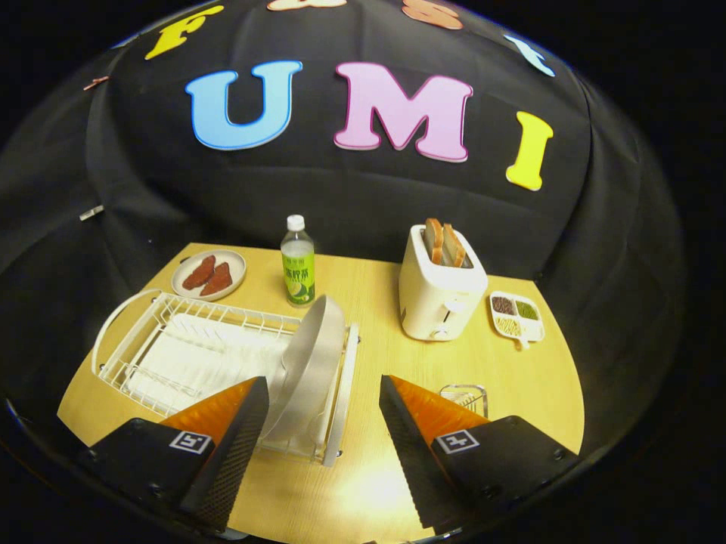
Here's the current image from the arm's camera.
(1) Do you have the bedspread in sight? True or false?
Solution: false
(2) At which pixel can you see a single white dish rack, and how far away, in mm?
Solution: (195, 351), 341 mm
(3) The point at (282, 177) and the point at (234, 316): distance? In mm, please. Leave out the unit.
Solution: 413
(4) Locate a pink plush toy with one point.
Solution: no pink plush toy in this image
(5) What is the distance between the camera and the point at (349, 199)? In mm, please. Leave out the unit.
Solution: 627
